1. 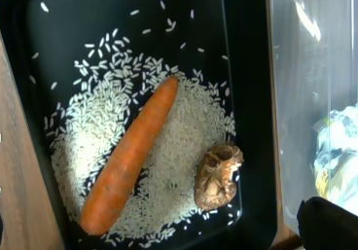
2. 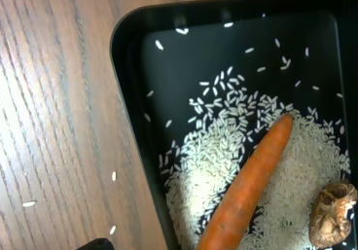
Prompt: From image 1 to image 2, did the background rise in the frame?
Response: no

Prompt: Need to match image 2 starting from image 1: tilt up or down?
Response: up

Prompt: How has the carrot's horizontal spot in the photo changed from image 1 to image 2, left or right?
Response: right

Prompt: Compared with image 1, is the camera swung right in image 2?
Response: no

